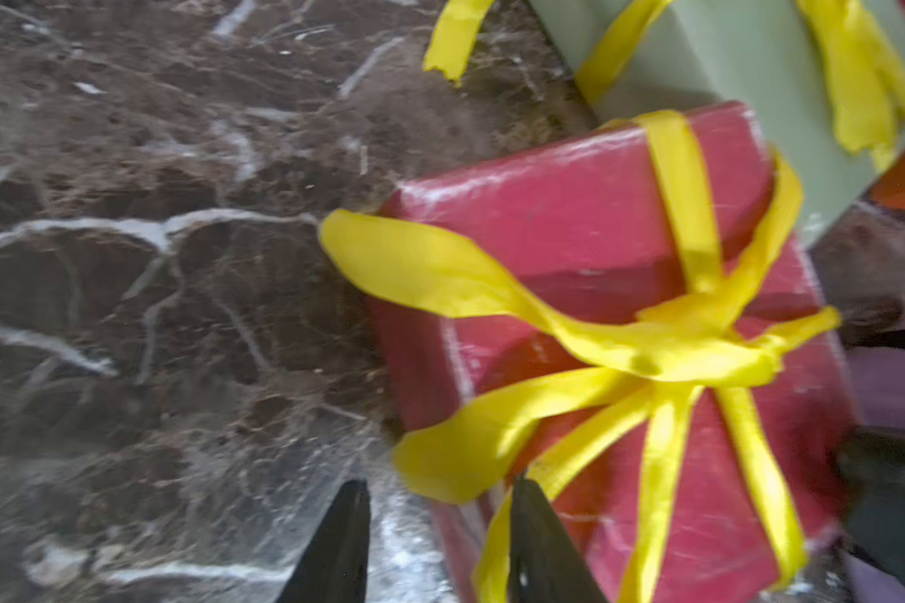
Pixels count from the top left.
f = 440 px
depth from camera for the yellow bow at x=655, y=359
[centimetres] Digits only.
10.5

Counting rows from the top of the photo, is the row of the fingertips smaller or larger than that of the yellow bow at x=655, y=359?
larger

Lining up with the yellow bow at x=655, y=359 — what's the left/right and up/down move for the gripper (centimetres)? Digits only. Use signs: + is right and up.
(5.2, 2.0)

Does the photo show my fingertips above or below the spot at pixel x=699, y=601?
above

